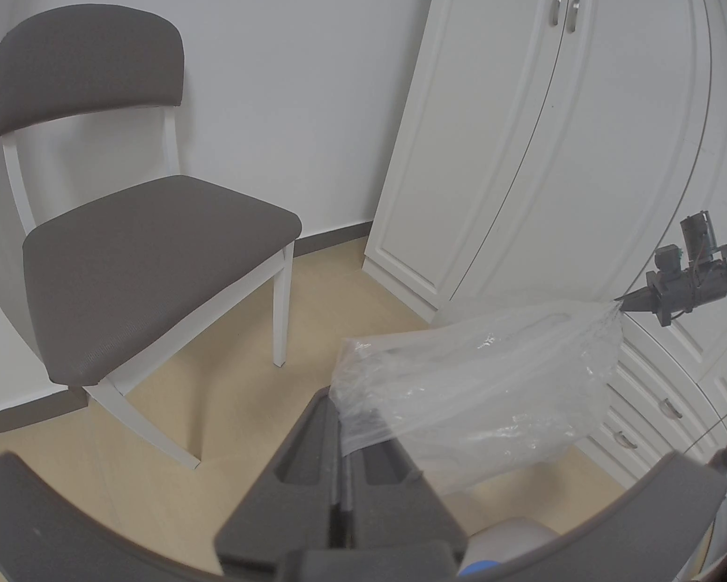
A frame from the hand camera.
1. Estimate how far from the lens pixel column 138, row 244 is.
0.224 metres
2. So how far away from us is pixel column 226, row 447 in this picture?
0.440 metres
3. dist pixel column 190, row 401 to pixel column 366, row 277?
0.788 metres
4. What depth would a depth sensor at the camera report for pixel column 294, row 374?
0.630 metres
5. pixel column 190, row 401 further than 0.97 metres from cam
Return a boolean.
false
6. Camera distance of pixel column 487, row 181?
0.585 metres
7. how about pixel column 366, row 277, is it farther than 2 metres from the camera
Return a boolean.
false
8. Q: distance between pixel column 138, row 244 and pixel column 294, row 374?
0.505 metres
